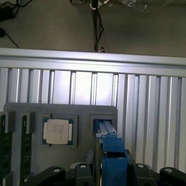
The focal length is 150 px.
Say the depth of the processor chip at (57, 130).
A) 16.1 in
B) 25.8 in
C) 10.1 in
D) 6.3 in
C)

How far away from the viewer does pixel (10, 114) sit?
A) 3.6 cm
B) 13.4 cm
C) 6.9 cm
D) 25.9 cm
D)

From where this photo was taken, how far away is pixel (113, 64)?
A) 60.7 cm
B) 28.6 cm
B)

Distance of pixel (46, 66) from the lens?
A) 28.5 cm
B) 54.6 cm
A)

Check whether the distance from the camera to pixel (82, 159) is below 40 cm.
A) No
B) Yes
B)

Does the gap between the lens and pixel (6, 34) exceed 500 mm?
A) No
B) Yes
B)

